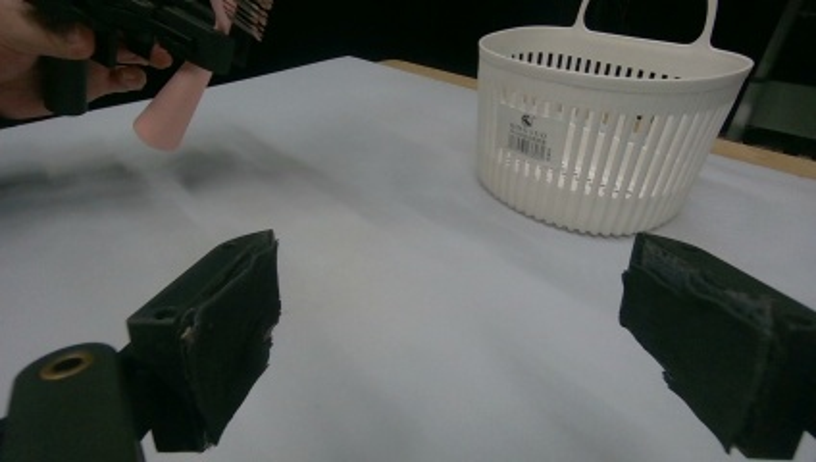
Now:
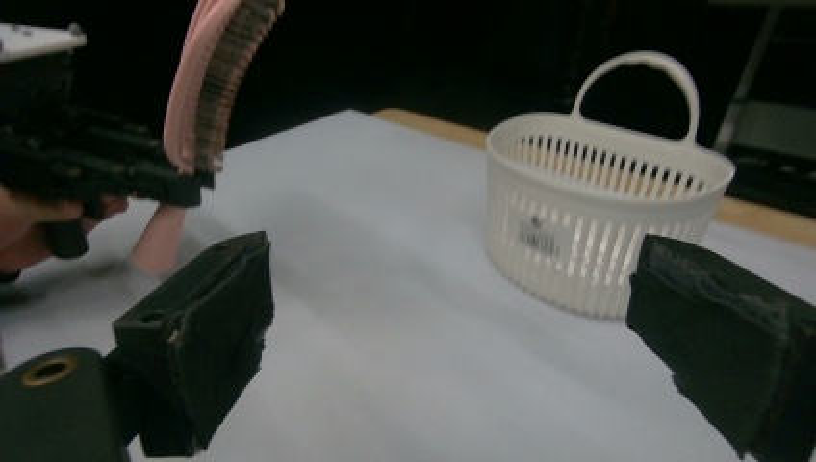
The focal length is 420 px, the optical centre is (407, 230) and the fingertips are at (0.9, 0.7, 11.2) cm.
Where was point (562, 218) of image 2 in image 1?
[555, 111]
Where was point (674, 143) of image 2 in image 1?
[687, 46]
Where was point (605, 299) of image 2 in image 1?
[598, 214]
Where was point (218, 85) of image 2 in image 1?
out of view
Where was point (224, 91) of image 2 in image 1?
out of view
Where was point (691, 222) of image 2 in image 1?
[700, 116]
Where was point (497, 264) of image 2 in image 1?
[486, 186]
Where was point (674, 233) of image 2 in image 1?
[678, 131]
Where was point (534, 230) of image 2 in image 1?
[524, 131]
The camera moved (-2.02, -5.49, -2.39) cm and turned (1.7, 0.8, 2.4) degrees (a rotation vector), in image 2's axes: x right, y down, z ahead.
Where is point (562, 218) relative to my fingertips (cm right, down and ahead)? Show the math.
In image 1: (555, 111)
Lens distortion: small
With the camera's turn undone = (555, 111) rotated by (-1.7, -0.8, -2.4) degrees = (542, 119)
Shift in y = 119 - 218 = -99 px
Pixels from centre = 119 - 230 = -111 px
Depth = (focal length * move down - pixels from centre * move ahead) / shift = (420 * (-5.49) - (-111) * (-2.39)) / (-99) = (-2305.8 - 265.29) / (-99) = -2571.09 / (-99) = 26.0 cm
Right of the camera = (x - centre x) * depth / focal length = (562 - 407) * 26.0 / 420 = 9.6 cm
Down from the camera = (y - centre y) * depth / focal length = (218 - 230) * 26.0 / 420 = -0.7 cm
From the fingertips = (right, down, depth) - fingertips = (9.6, -0.7, 26.0) - (0.9, 0.7, 11.2) = (8.7, -1.4, 14.8) cm
Is that point where the fingertips would close? no
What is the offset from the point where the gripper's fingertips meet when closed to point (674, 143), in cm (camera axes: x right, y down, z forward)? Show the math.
In image 1: (687, 46)
Lens distortion: small
With the camera's turn undone = (687, 46) rotated by (-1.7, -0.8, -2.4) degrees = (668, 51)
Shift in y = 51 - 143 = -92 px
Pixels from centre = 51 - 230 = -179 px
Depth = (focal length * move down - pixels from centre * move ahead) / shift = (420 * (-5.49) - (-179) * (-2.39)) / (-92) = (-2305.8 - 427.81) / (-92) = -2733.61 / (-92) = 29.7 cm
Right of the camera ≈ 19.1 cm
Down from the camera ≈ -6.2 cm
From the fingertips = (right, down, depth) - fingertips = (19.1, -6.2, 29.7) - (0.9, 0.7, 11.2) = (18.2, -6.9, 18.5) cm
Is that point where the fingertips would close? no
